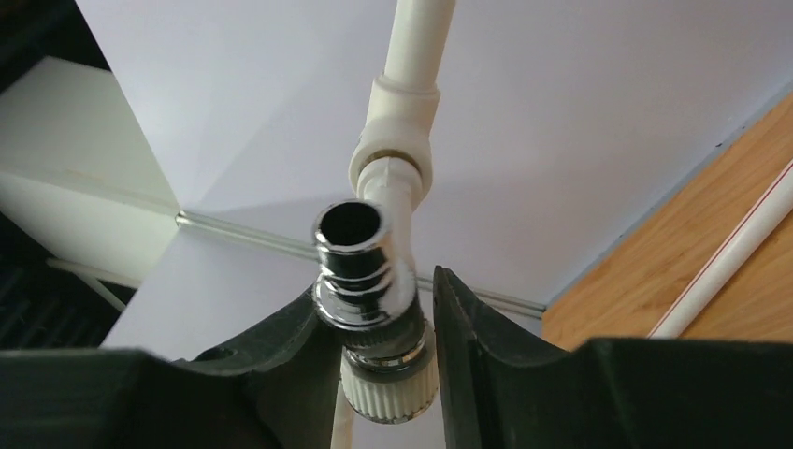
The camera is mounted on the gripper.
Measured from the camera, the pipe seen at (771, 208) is 15.3 in away.
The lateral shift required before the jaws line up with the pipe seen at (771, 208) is 14.8 in right.
